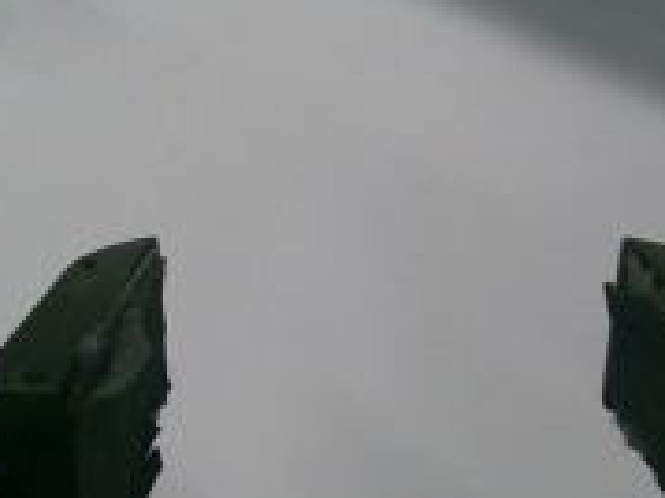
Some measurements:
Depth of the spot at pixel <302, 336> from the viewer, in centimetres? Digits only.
22.7
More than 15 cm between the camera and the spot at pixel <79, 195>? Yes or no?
Yes.
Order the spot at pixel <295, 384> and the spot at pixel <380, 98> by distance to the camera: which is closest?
spot at pixel <295, 384>
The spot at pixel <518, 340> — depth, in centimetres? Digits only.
20.9
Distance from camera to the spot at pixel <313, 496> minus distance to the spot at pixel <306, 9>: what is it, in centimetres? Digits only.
-7.5
